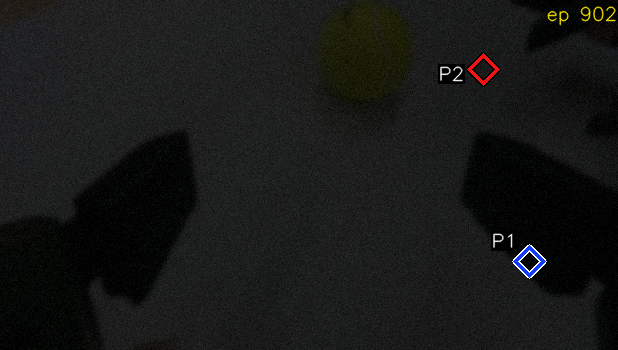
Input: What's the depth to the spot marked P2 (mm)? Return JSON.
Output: {"value_mm": 290}
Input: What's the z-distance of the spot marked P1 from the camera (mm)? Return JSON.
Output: {"value_mm": 73}
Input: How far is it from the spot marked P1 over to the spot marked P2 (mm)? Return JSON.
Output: {"value_mm": 270}
